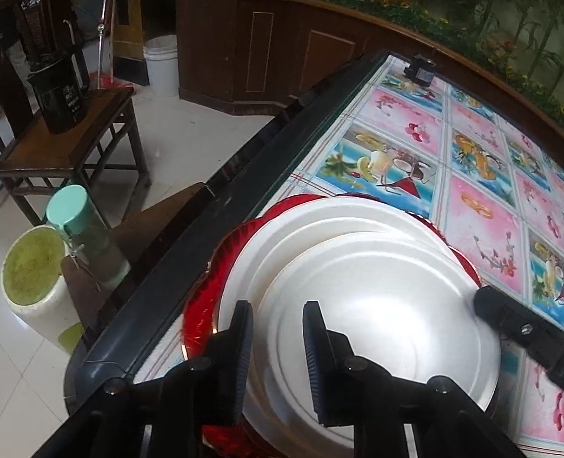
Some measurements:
the wooden chair at column 67, row 142 / the dark canister at column 56, row 97 distance ... 14.6 cm
the mint-capped bottle at column 81, row 232 / the red scalloped dish at column 206, row 296 distance ... 26.3 cm
the top white plate at column 378, row 314 / the point at column 112, row 18 distance ... 218.0 cm
the point at column 193, row 207 / the point at column 176, row 23 distance ... 154.6 cm
the point at column 95, row 311 / the point at column 111, row 49 distance ... 204.5 cm
the point at column 313, row 142 / the point at column 219, row 399 distance ... 27.8 cm
deeper of the red scalloped dish at column 206, row 296 and the mint-capped bottle at column 81, row 232 ... the mint-capped bottle
lens-to-wooden chair at column 67, row 142 distance ... 62.1 cm
